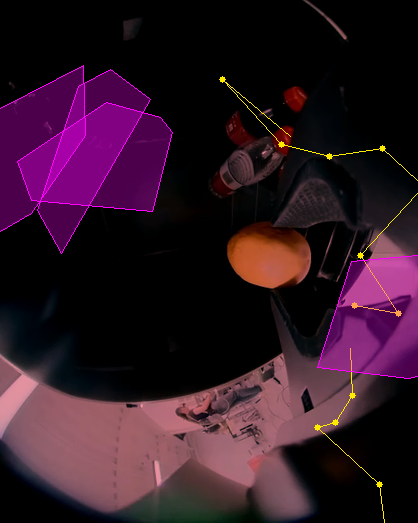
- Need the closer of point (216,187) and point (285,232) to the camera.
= point (285,232)
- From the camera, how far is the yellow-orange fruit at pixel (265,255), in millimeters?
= 94
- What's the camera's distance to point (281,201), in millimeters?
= 74
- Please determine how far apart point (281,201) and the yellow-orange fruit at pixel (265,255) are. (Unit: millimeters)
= 42
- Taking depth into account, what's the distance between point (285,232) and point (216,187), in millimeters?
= 227
